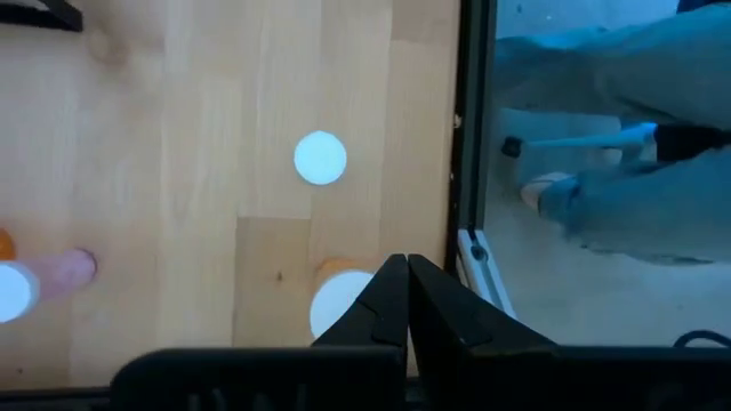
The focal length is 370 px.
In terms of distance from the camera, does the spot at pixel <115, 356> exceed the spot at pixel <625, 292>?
no

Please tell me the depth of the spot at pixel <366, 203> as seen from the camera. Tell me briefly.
25.6 cm or so.

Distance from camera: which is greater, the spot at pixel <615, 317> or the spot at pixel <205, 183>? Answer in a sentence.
I think the spot at pixel <615, 317>.

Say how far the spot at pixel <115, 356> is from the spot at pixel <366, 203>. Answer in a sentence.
I get 18.5 cm.

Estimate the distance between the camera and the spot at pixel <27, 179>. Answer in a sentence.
It's about 21.4 cm away.

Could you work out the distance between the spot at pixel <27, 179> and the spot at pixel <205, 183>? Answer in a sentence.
They're about 9.8 cm apart.

